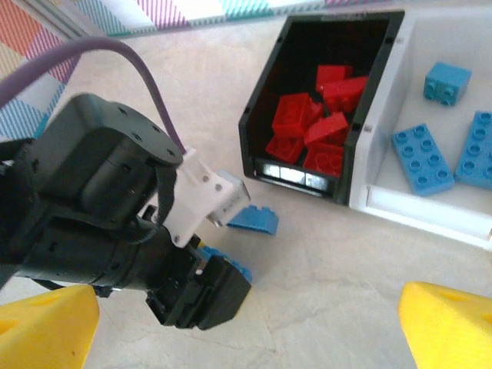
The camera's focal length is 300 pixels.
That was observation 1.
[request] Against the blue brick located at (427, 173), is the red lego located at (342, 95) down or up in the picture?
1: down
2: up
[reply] 2
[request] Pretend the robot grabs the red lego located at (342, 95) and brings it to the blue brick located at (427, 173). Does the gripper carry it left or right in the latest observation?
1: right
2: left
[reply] 1
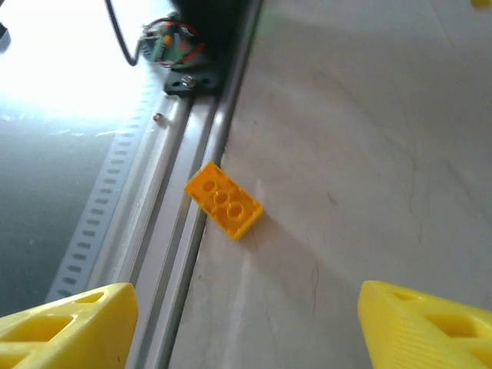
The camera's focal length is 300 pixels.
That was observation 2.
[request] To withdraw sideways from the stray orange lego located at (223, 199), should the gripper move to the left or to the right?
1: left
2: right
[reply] 2
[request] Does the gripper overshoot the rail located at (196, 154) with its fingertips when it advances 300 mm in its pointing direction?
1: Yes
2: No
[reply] 1
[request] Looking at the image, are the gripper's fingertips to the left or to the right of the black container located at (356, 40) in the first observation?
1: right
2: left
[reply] 2
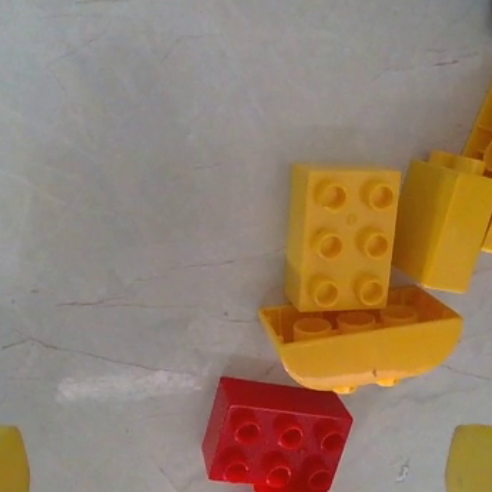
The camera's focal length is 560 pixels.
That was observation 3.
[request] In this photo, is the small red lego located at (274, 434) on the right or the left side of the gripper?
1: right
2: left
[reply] 1
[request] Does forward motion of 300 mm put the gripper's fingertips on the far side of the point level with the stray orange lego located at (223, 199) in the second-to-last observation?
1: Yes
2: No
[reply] 1
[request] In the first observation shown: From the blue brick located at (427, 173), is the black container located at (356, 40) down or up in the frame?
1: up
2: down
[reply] 1
